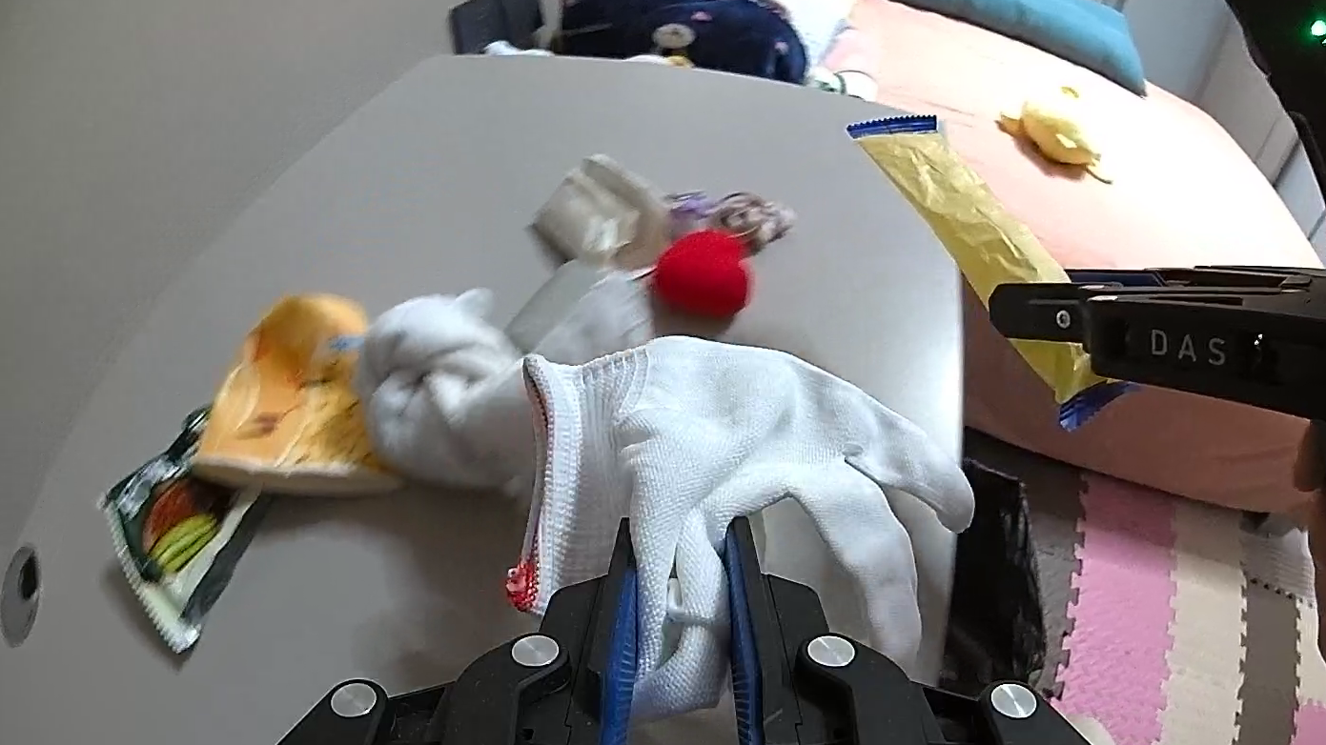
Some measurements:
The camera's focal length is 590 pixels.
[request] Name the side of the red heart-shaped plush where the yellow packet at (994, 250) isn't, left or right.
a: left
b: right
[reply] a
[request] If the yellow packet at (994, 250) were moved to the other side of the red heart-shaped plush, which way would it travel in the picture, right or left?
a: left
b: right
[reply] a
